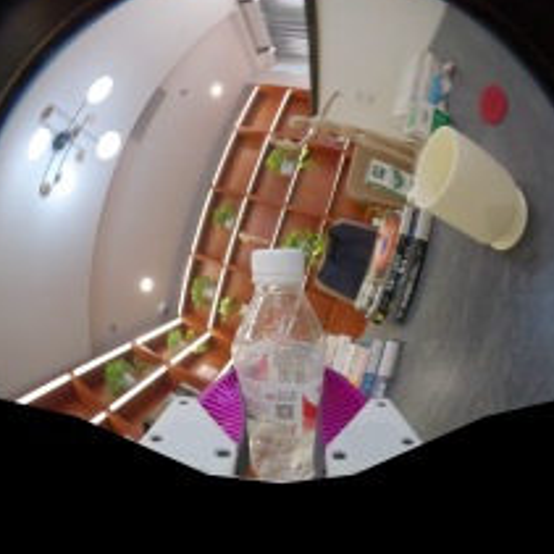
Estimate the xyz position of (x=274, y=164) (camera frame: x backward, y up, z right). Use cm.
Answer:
(-217.9, 116.7, -3.2)

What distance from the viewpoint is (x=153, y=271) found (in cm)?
214.8

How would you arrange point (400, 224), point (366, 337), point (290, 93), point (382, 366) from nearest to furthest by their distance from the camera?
1. point (382, 366)
2. point (400, 224)
3. point (366, 337)
4. point (290, 93)

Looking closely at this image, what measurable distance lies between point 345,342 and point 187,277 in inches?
97.28

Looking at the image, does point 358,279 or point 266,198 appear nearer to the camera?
point 358,279

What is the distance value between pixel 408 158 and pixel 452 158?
293 mm

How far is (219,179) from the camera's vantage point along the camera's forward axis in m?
2.43

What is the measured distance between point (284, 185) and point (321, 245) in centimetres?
81.5

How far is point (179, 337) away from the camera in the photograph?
227.1cm

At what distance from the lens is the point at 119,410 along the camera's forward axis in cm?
107.3

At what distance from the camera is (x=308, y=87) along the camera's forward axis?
1.97 metres

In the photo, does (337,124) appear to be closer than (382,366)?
No

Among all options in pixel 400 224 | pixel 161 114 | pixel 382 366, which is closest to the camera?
pixel 382 366

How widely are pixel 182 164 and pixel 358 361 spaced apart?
7.525 feet

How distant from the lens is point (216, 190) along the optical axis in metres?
2.40

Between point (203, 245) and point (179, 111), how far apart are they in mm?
1574

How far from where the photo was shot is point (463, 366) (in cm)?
16.4

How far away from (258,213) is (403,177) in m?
2.21

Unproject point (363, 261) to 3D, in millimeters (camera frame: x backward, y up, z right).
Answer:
(-976, 70, 387)

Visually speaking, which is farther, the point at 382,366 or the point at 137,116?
the point at 137,116

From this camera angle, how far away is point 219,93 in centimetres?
184.9

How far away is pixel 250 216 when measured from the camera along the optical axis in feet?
8.22

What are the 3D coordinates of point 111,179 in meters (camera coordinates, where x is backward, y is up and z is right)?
(-1.223, 0.702, -1.212)
